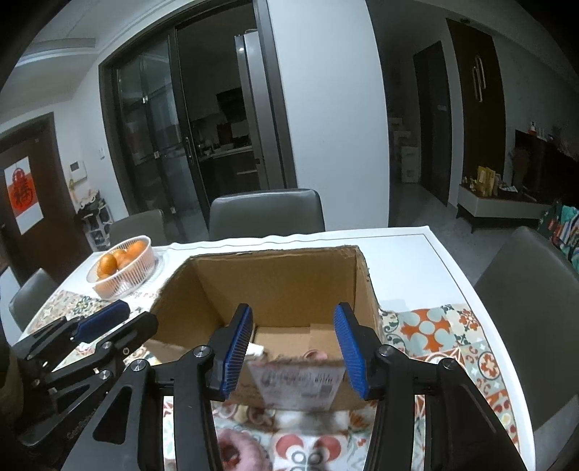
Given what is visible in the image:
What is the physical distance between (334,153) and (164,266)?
1081 mm

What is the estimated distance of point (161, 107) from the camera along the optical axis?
3.966 ft

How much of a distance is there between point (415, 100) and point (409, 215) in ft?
6.337

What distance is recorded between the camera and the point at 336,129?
112.9cm

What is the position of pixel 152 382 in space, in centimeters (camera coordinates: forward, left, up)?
(6.0, 5.2, -4.9)

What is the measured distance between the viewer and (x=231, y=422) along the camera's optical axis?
0.216 meters

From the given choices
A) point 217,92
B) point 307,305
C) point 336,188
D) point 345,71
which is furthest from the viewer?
point 217,92

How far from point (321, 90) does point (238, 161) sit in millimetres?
2386

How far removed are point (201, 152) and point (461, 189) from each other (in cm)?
368.1

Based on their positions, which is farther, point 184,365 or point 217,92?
point 217,92

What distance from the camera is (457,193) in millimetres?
1917

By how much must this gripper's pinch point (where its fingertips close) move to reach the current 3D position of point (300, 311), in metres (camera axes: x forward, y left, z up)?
(0.186, -0.010, -0.053)

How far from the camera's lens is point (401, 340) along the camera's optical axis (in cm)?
28.7

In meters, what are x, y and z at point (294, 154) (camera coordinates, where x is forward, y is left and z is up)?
(1.247, -0.012, 0.566)

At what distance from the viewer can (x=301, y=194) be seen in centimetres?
61.2

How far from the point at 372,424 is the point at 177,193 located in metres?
1.879

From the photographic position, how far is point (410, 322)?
31.0cm

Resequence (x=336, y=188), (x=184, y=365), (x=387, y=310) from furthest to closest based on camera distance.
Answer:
(x=336, y=188) → (x=387, y=310) → (x=184, y=365)

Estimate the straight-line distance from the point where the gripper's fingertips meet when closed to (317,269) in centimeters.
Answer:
14.6

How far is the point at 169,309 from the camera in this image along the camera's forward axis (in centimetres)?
23.3

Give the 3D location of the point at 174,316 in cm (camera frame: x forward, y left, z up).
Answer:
(23.9, 14.5, -8.2)

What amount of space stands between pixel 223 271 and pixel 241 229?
1.274ft

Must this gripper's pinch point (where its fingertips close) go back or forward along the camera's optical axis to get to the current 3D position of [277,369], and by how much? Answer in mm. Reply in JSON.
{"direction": "forward", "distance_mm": 20}

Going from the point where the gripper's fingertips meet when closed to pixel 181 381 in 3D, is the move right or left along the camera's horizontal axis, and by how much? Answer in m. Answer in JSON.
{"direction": "left", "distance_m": 0.039}

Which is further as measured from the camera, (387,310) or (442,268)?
(442,268)

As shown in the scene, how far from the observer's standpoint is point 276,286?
0.960 feet

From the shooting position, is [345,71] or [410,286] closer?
[410,286]
